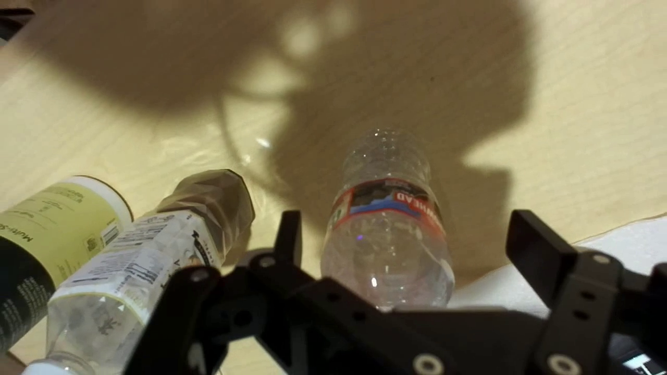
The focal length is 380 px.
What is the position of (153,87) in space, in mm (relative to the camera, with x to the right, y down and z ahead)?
(-153, -85, 321)

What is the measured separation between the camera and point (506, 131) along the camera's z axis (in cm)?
29.8

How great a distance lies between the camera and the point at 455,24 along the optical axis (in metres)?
0.269

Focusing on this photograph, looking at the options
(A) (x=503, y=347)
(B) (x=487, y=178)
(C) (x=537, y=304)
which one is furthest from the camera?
(C) (x=537, y=304)

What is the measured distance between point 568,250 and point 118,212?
37.1 cm

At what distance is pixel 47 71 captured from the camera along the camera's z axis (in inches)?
12.90

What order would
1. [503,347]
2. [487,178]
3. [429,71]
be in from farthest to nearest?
1. [487,178]
2. [429,71]
3. [503,347]

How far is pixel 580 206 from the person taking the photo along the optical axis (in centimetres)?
31.6

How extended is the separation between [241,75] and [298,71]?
48 millimetres

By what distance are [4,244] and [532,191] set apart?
404 millimetres

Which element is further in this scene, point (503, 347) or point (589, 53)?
point (589, 53)

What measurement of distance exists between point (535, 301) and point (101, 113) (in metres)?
0.431

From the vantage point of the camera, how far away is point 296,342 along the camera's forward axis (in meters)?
0.097

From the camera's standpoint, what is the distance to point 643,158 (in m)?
0.293

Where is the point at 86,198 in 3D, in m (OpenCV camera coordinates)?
(-0.224, 0.009, 0.344)

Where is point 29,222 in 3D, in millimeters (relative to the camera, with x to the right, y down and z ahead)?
(-237, 26, 296)

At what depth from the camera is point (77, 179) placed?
36.2 centimetres

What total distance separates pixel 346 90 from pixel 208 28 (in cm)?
11.6

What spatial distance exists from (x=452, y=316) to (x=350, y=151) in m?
0.224

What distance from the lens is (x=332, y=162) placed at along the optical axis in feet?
1.078

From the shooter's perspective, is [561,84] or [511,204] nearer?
[561,84]

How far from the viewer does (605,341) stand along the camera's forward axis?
77 mm

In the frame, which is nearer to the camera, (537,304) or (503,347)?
(503,347)
